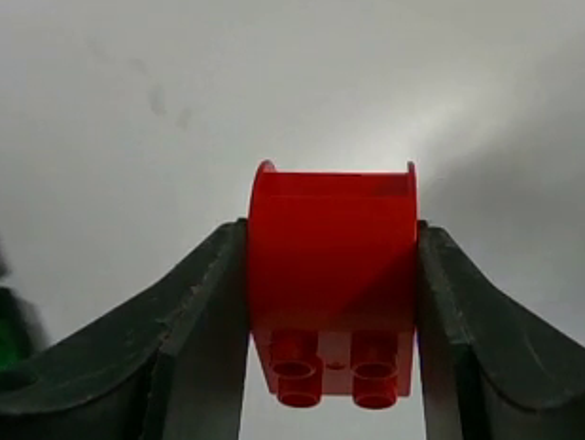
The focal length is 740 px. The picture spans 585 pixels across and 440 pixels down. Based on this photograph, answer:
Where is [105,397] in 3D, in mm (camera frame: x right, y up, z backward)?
(-17, -16, -71)

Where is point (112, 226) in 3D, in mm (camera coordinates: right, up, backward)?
(-89, -3, -382)

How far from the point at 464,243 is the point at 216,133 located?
0.150 metres

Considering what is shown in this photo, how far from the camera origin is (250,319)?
0.142m

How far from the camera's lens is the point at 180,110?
1.306 feet

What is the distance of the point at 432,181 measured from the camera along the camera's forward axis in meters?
0.418

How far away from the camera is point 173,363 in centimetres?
8.9

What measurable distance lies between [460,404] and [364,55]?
363mm

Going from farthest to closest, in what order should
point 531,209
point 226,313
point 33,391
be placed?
point 531,209 → point 226,313 → point 33,391

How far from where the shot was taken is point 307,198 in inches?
5.49

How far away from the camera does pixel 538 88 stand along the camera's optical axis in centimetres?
44.1

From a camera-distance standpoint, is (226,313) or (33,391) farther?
(226,313)

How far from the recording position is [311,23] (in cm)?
42.0

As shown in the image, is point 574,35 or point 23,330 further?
point 574,35

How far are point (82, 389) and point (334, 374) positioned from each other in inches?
3.22

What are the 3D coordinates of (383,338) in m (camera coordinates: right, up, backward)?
(0.017, -0.022, -0.142)

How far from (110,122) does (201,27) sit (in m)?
0.072

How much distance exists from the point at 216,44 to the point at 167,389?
0.342 m

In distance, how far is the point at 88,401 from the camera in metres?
0.068

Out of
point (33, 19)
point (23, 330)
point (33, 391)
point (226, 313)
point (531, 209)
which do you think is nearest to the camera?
point (33, 391)

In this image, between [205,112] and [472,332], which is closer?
[472,332]

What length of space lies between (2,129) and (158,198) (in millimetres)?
83

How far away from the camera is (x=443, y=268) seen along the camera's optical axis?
0.380 ft
